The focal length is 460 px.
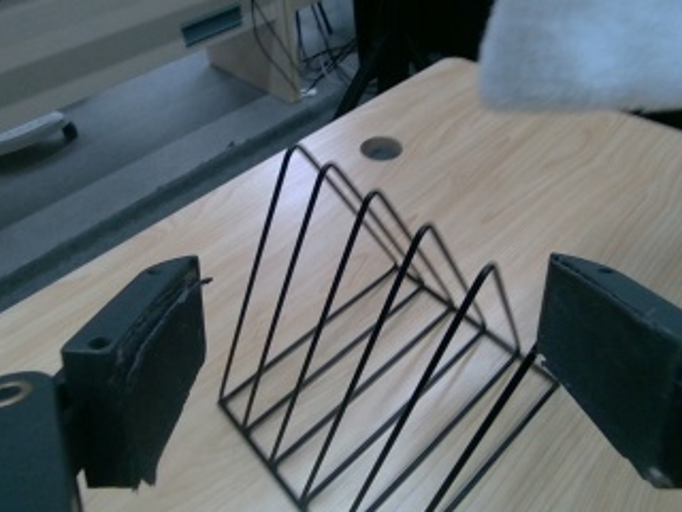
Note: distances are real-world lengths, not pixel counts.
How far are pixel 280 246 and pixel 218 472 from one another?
0.681ft

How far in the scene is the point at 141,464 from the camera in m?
0.068

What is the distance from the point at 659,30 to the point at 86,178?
163.8cm

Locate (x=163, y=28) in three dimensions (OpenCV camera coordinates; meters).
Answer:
(-0.508, -0.647, 1.284)

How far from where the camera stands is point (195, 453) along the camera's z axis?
309 millimetres

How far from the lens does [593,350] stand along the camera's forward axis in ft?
0.274

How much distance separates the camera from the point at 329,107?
69.31 inches

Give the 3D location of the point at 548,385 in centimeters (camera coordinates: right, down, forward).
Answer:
(14.8, 9.2, 33.6)

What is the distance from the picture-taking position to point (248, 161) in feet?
5.256

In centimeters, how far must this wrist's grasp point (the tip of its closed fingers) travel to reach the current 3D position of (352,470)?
22.9

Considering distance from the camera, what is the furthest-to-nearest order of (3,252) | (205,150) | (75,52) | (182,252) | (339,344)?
(205,150), (3,252), (75,52), (182,252), (339,344)

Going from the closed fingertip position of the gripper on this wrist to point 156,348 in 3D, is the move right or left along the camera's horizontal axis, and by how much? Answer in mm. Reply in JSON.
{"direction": "left", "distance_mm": 35}

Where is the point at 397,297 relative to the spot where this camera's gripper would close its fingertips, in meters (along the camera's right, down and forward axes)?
(0.042, 0.029, 0.281)

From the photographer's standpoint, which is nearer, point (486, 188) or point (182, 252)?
point (182, 252)

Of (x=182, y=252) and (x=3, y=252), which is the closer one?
(x=182, y=252)

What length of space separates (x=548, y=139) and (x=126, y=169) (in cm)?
137.9

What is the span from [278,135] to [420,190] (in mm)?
1308

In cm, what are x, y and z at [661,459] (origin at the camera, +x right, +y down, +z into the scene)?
(4.7, 3.0, 7.0)

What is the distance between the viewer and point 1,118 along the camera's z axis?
1104mm

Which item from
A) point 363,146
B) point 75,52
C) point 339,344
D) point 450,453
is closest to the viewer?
point 450,453

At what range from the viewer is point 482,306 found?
0.385 metres

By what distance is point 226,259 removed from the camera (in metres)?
0.430

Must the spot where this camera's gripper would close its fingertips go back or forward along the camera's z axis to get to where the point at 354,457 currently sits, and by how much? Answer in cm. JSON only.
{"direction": "forward", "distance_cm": 19.0}

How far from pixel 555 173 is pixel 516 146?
59 mm

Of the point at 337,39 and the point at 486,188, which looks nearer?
the point at 486,188

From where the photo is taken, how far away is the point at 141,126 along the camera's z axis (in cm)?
168.9

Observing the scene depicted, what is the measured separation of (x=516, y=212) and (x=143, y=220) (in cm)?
119.1
